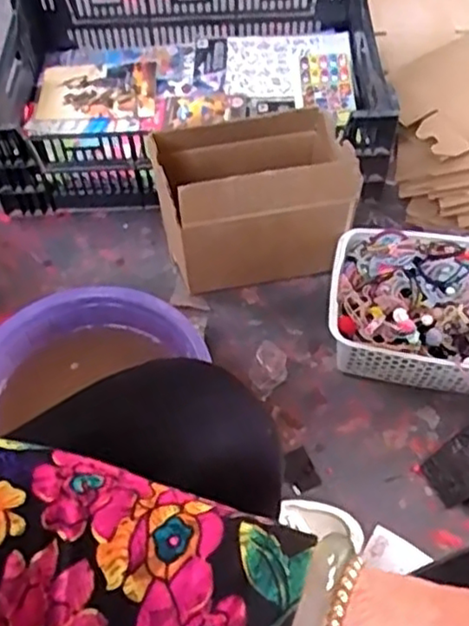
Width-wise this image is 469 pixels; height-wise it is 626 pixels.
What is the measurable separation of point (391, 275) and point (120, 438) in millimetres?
547

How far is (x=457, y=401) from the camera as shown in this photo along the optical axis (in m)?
0.878

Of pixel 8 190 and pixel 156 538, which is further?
pixel 8 190

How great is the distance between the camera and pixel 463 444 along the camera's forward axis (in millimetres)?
834

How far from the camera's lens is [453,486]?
80.7 cm

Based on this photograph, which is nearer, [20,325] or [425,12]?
[20,325]

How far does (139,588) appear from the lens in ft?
0.859

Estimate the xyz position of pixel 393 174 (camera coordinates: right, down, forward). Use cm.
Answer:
(24.8, -21.6, 104.5)

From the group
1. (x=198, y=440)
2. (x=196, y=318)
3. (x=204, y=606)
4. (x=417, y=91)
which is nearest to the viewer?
(x=204, y=606)

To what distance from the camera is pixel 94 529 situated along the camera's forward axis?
0.275 metres

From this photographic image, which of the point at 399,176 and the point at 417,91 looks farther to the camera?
the point at 417,91

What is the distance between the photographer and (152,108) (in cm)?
110.9

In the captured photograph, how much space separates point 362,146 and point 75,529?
2.554ft

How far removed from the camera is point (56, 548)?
0.270 meters

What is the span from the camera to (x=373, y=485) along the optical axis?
0.815 meters

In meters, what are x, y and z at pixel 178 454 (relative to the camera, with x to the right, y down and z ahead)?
(-0.031, 0.078, 0.370)

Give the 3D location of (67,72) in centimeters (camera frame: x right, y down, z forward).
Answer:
(-29.6, -42.5, 117.2)

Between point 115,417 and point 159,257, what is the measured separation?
2.173ft

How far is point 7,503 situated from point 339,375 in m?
0.663

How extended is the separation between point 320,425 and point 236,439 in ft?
1.654

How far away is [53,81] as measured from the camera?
1.140 meters

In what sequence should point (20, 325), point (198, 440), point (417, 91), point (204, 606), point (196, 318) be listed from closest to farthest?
1. point (204, 606)
2. point (198, 440)
3. point (20, 325)
4. point (196, 318)
5. point (417, 91)

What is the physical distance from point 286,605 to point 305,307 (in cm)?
72.6
